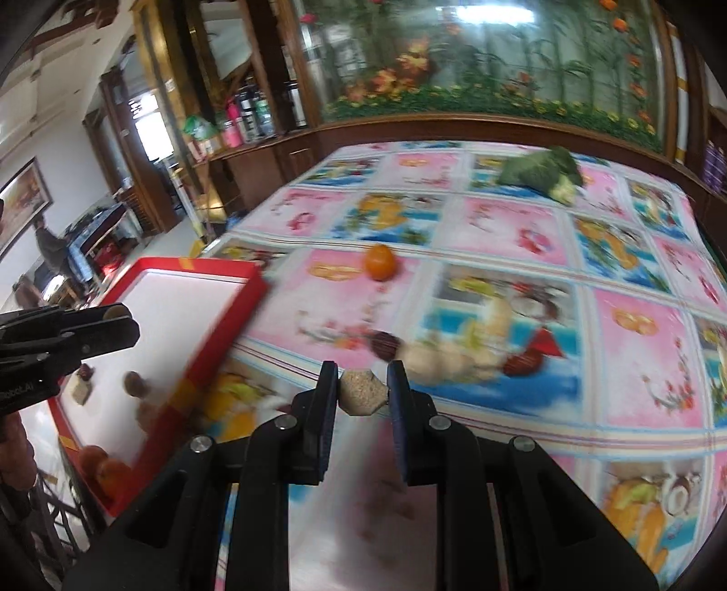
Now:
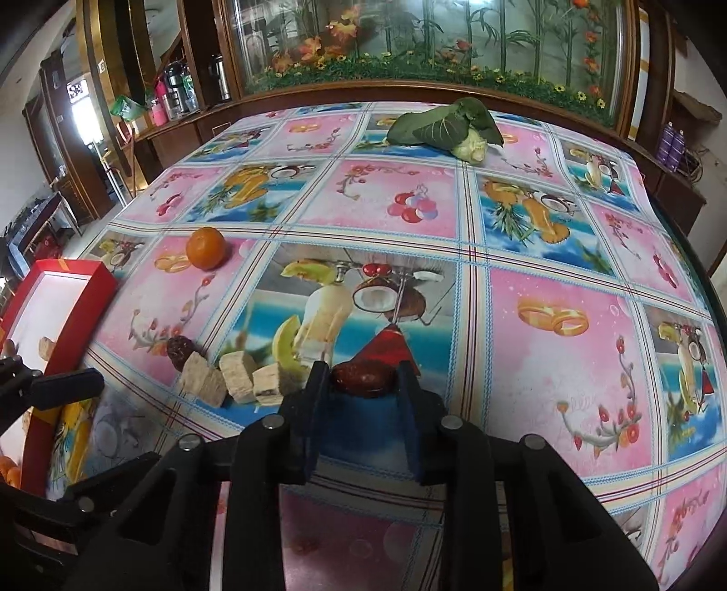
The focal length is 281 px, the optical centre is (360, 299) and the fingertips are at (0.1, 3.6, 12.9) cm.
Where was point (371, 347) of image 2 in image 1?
[532, 340]
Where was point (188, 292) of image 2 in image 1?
[361, 298]
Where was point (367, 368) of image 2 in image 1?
[532, 354]
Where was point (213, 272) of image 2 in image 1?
[386, 283]
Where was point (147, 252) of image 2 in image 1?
[294, 261]
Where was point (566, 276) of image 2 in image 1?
[640, 294]
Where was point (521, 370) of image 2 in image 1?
[619, 355]
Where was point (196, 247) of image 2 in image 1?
[376, 261]
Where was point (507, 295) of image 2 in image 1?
[605, 306]
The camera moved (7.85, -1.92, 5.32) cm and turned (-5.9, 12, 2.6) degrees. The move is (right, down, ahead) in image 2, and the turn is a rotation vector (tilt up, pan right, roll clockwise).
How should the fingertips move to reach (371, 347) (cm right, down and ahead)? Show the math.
In image 1: (532, 340)
Lens distortion: too large to triangulate
Estimated depth ≈ 14.0 cm
Right of the camera = (x - centre x) × depth / focal length = (371 - 360) × 14.0 / 281 = 0.5 cm
Down from the camera = (y - centre y) × depth / focal length = (347 - 299) × 14.0 / 281 = 2.4 cm
Offset = (right, down, depth) - fingertips = (0.5, 2.4, 14.0) - (0.1, 3.6, 12.9) = (0.4, -1.2, 1.1) cm
Between the fingers? maybe
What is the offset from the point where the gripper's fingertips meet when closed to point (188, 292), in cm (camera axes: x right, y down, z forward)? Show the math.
In image 1: (361, 298)
Lens distortion: too large to triangulate
Estimated depth ≈ 17.7 cm
Right of the camera ≈ -12.5 cm
Down from the camera ≈ -0.5 cm
Offset = (right, down, depth) - fingertips = (-12.5, -0.5, 17.7) - (0.1, 3.6, 12.9) = (-12.6, -4.1, 4.8) cm
Between the fingers? no
